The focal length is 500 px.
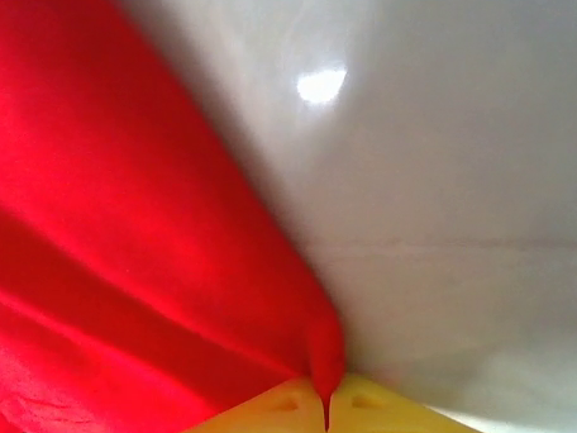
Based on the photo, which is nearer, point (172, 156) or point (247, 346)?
point (172, 156)

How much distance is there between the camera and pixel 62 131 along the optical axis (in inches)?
2.89

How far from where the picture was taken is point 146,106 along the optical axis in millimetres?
66

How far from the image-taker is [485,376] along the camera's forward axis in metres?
0.075

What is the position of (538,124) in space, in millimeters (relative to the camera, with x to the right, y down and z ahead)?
(22, -8, 42)

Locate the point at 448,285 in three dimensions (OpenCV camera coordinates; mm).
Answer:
(20, 9, 62)

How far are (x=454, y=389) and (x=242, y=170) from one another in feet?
0.169

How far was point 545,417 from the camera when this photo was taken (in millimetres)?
76

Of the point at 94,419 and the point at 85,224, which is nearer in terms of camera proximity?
the point at 85,224

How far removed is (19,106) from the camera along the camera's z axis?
0.239ft

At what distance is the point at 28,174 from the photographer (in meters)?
0.083

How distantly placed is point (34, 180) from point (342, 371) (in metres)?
0.061

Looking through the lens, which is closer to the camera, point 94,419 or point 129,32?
point 129,32

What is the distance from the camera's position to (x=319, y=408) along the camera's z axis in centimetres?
7.6

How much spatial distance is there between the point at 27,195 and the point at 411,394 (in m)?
0.077

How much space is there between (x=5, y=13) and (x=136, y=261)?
4.2 cm

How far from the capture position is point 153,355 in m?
0.101

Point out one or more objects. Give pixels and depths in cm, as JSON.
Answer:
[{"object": "red cloth", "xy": [84, 227], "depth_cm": 8.7}]
